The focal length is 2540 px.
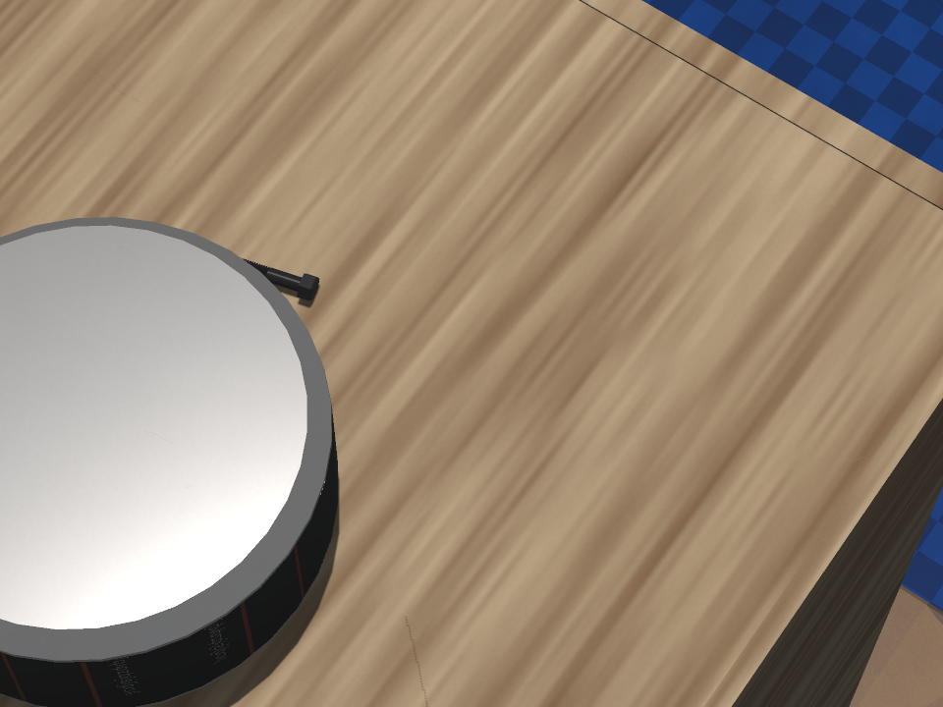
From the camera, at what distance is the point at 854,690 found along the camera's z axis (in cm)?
72.1

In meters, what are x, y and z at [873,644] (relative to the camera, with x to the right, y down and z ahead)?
(0.109, 0.079, 0.687)

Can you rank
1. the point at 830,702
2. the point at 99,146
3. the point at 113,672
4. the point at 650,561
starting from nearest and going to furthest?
the point at 113,672 → the point at 650,561 → the point at 99,146 → the point at 830,702

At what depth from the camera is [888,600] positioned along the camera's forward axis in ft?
2.116

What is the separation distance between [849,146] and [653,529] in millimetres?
92

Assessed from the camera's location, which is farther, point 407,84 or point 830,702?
point 830,702

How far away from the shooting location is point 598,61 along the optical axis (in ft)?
1.682

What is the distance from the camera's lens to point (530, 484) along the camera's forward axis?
47.1 centimetres

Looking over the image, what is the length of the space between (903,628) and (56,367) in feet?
1.386

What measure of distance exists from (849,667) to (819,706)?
0.063 feet

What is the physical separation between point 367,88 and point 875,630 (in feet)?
0.777

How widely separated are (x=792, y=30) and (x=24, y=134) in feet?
4.407

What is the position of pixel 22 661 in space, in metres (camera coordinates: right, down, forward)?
(-0.075, 0.052, 0.425)

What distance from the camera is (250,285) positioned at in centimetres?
45.0

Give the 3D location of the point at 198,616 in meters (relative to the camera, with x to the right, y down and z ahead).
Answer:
(-0.046, 0.044, 0.425)

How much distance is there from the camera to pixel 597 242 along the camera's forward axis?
49.4 centimetres

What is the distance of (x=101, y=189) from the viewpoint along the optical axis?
1.637 ft

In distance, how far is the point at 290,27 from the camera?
1.693 feet

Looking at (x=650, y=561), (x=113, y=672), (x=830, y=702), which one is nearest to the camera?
(x=113, y=672)

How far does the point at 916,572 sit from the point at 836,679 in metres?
0.995

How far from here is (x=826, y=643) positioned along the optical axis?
0.554 m

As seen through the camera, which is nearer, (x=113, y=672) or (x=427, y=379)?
(x=113, y=672)

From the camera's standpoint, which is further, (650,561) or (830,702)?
(830,702)
